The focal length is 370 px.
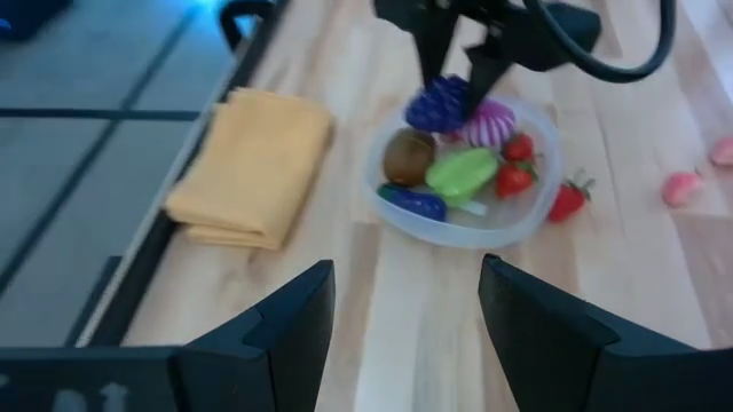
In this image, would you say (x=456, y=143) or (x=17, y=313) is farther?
(x=17, y=313)

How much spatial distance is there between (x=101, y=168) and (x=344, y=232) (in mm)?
1827

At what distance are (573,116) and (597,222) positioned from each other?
0.14m

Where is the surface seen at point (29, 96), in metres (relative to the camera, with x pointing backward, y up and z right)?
(-2.158, 0.665, -2.003)

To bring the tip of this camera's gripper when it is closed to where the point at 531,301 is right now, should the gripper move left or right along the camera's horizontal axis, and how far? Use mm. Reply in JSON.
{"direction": "right", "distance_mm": 23}

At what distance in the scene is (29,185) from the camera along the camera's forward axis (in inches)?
67.57

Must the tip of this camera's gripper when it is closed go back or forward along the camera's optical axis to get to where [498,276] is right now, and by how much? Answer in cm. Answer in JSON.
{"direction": "back", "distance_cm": 1.9}

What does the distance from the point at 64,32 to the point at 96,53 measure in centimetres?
49.5

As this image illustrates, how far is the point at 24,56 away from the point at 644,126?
3432mm

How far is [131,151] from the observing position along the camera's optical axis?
68.93 inches

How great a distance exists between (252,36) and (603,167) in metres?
0.51

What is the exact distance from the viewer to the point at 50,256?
145.8 cm

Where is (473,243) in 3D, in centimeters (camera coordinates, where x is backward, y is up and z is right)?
(-30.0, -2.7, 8.4)

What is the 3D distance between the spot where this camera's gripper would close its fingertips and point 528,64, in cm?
19.3

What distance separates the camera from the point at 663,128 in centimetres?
38.9

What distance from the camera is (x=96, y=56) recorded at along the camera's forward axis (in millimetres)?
2317

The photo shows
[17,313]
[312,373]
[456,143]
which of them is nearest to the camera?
[312,373]

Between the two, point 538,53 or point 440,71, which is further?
point 440,71

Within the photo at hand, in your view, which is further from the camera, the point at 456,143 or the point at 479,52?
the point at 456,143

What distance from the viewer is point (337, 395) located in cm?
29.4

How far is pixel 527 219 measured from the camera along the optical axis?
0.30m

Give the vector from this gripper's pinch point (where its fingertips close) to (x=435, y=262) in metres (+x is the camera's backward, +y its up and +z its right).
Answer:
(-0.234, -0.030, 0.050)

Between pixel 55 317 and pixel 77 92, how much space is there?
1.46 metres

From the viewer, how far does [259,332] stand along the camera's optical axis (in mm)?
63

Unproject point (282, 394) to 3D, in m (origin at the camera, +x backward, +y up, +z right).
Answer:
(-0.064, -0.032, -0.015)

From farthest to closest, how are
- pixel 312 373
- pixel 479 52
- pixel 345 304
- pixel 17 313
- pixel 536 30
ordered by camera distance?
pixel 17 313, pixel 345 304, pixel 479 52, pixel 536 30, pixel 312 373

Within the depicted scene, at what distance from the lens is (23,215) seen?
1.61 m
